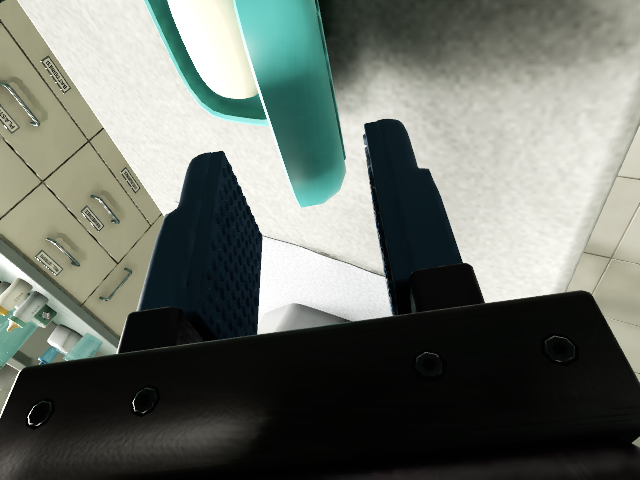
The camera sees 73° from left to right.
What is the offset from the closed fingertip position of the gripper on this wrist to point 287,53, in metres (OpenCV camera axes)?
(-0.006, -0.040, 0.000)

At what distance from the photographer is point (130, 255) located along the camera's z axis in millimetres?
1583

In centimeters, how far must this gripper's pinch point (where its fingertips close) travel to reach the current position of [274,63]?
3.9

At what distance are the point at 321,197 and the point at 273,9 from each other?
0.246 feet

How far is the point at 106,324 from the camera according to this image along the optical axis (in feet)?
5.113

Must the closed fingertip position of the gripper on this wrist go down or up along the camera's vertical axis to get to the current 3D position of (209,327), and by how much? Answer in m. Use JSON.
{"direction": "down", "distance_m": 0.034}

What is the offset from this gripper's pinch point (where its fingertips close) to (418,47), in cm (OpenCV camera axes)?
(4.8, -7.0, 6.3)

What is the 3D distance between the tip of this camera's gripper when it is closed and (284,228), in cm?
23.6

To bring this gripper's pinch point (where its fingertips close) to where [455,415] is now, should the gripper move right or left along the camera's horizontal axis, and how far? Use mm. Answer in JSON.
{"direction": "right", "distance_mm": 22}

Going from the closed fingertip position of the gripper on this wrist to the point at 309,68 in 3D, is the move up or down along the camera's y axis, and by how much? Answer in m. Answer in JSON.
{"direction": "up", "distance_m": 0.038}

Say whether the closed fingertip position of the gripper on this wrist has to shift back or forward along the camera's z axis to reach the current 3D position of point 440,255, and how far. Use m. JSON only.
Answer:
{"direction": "back", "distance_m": 0.049}

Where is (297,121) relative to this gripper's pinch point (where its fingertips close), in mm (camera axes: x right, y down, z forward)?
(-4, -24, 17)

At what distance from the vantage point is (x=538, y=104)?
0.189 metres

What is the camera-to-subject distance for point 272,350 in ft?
0.222

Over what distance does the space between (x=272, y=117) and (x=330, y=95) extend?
0.022m

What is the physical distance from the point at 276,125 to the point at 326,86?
0.84 inches

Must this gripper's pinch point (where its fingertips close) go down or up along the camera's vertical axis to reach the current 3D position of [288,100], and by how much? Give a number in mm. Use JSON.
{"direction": "up", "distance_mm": 29}

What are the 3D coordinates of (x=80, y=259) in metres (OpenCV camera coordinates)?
(-0.779, 0.063, 1.406)

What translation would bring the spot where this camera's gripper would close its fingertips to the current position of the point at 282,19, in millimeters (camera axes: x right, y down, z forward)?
(-7, -48, -5)

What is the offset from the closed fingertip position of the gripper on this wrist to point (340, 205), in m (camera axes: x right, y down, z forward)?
(0.018, -0.008, 0.176)
